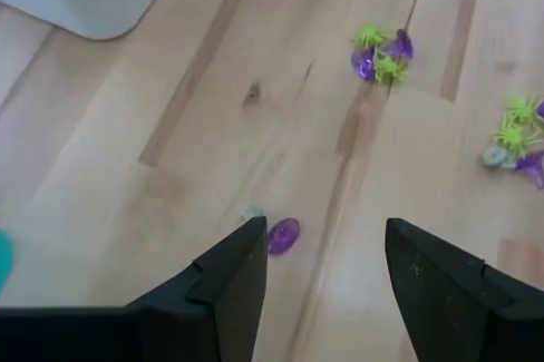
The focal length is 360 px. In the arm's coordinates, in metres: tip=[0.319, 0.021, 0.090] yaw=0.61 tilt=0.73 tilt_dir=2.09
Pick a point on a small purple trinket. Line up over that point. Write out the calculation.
Small purple trinket: at (528, 165)
Where the gripper would land: (301, 269)
Gap right in the image: about 0.145 m
Gap up in the image: about 0.064 m
Image right, in the arm's axes = (cos(yaw), sin(yaw)) = (cos(0.61), sin(0.61)) = (0.820, 0.573)
Image up, in the arm's axes = (-sin(yaw), cos(yaw)) = (-0.573, 0.820)
Move = gap right * image right + gap up * image up = 0.145 * (0.820, 0.573) + 0.064 * (-0.573, 0.820) = (0.082, 0.136) m
Goal = tip + move = (0.319, 0.021) + (0.082, 0.136) = (0.401, 0.157) m
Length of the move = sqrt(0.082^2 + 0.136^2) = 0.159 m
Lined up to begin with (within 0.02 m)? 0.159 >= 0.02, so no
